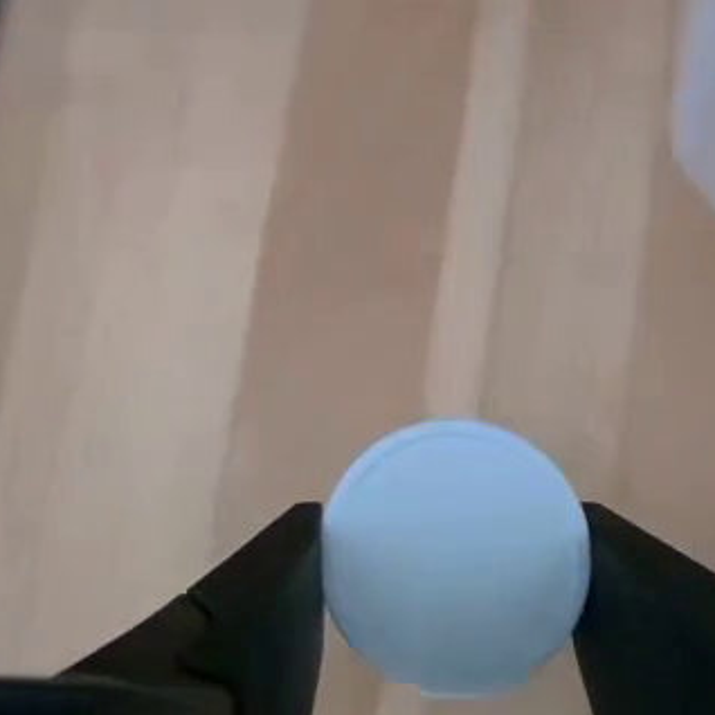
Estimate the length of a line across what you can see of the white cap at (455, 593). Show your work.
Real span ~ 3.5 cm
Opposite edges: (455, 421), (455, 695)
Span in pixels = 695 - 421 = 274 px
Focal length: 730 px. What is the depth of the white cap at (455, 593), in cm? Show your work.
Depth = focal length * real span / span in pixels = 730 * 3.5 / 274 = 9.3 cm
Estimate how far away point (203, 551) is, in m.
0.177
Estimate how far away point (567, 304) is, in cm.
17.0
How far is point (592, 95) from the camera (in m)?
0.177
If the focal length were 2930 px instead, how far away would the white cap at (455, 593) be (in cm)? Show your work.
Depth = focal length * real span / span in pixels = 2930 * 3.5 / 274 = 37.4 cm
